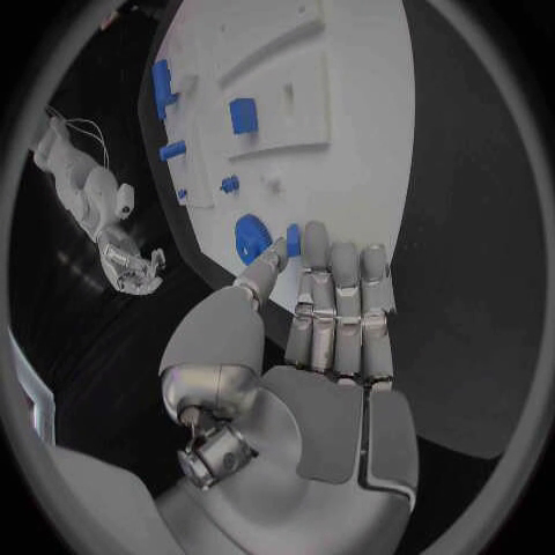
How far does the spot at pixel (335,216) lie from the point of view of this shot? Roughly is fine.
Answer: 4 inches
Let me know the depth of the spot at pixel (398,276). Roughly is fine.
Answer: 4 inches
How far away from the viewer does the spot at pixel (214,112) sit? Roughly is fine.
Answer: 5 inches
